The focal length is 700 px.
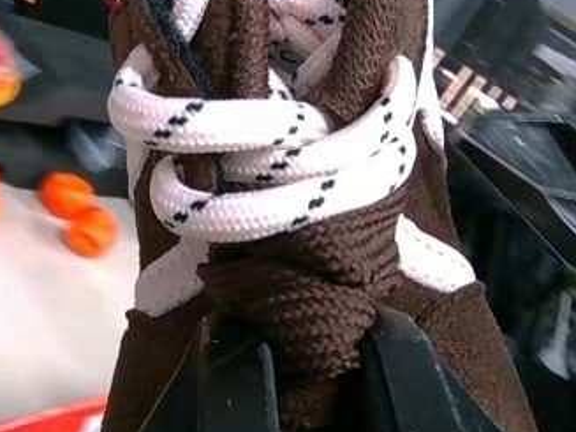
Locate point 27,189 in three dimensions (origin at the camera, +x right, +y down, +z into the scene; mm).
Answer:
(-231, -24, 605)

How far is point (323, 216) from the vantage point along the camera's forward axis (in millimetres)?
80

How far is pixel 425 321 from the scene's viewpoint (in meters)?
0.092

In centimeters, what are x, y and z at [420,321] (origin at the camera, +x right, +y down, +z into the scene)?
(1.7, 1.4, 9.2)

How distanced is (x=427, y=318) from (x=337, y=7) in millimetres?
43

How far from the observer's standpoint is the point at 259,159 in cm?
8.0

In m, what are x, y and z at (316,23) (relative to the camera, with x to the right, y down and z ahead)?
(0.004, -0.026, 0.097)

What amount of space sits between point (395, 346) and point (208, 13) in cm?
4.7

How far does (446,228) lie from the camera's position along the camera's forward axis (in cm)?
10.9

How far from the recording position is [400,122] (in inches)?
3.40

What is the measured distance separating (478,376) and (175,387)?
45mm

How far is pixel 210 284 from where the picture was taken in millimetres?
82

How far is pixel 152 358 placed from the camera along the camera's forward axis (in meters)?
0.090

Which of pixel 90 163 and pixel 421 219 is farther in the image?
pixel 90 163

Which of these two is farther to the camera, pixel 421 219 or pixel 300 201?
pixel 421 219

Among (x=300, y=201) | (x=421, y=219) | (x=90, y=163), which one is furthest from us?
(x=90, y=163)

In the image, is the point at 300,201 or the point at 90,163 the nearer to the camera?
the point at 300,201

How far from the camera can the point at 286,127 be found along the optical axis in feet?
0.262

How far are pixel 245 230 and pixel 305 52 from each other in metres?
0.031

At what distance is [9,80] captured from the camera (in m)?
0.476

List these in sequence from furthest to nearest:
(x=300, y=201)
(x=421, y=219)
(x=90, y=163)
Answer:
(x=90, y=163), (x=421, y=219), (x=300, y=201)

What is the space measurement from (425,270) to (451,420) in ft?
0.101
